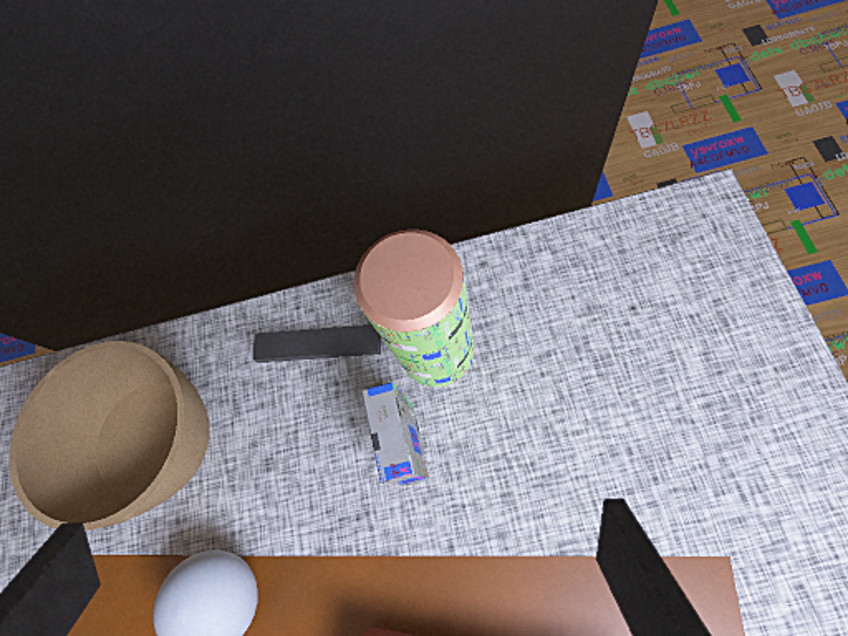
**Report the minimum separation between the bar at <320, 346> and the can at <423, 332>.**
1.5 cm

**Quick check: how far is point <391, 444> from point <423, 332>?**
7.0 cm

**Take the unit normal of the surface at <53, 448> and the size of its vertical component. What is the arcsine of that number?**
14°

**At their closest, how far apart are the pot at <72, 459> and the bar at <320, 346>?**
4.2 cm

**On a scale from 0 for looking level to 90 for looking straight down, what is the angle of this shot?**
69°

